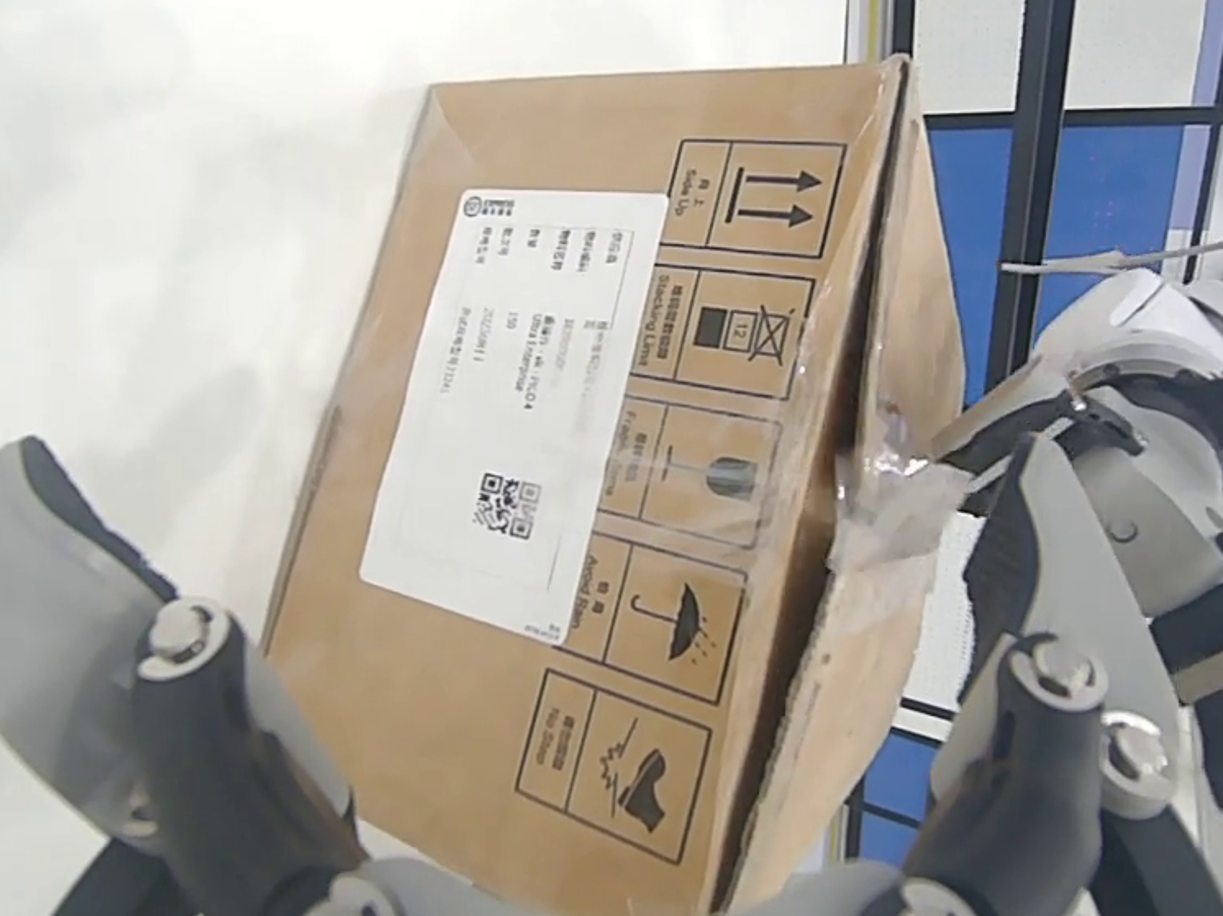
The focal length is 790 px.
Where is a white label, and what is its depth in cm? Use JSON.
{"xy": [487, 500], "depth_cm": 22.2}
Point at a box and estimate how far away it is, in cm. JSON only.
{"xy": [654, 349], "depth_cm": 21.0}
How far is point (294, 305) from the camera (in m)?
0.24
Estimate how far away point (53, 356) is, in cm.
18.2
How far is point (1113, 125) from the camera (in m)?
2.60
